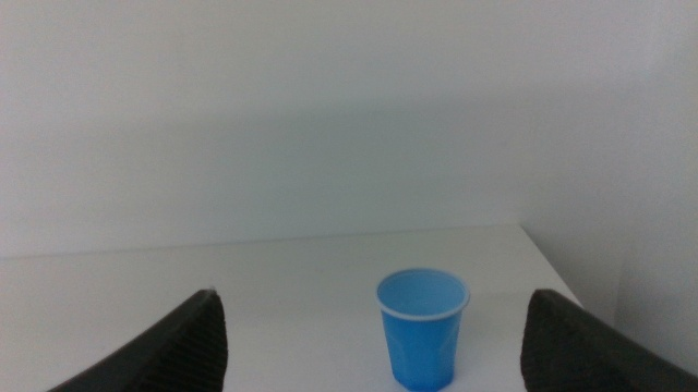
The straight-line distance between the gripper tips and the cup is 240mm.
